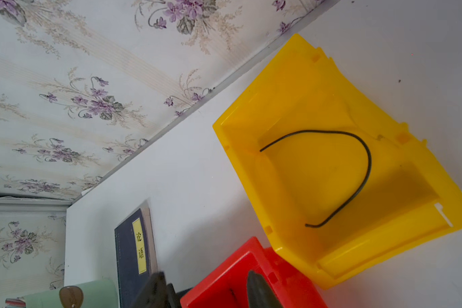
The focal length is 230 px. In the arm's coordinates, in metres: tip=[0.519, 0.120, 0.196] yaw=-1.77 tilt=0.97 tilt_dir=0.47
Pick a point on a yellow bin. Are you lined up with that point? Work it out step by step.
Yellow bin: pixel (243, 172)
Where the gripper would land if it went straight down: (329, 245)
Error right in the picture ~ -0.049 m
Error up in the picture ~ 0.066 m
Picture right, in the arm's axes = (cos(yaw), sin(yaw)) = (cos(-1.77), sin(-1.77)) = (-0.198, -0.980)
Picture up, in the arm's axes = (-sin(yaw), cos(yaw)) = (0.980, -0.198)
Move = error right * picture right + error up * picture up = -0.049 * (-0.198, -0.980) + 0.066 * (0.980, -0.198) = (0.074, 0.035) m
Target = tip + move = (0.519, 0.120) + (0.074, 0.035) = (0.593, 0.155) m
Distance to move = sqrt(0.074**2 + 0.035**2) = 0.082 m
Lined up (within 0.02 m)? 0.082 >= 0.02, so no
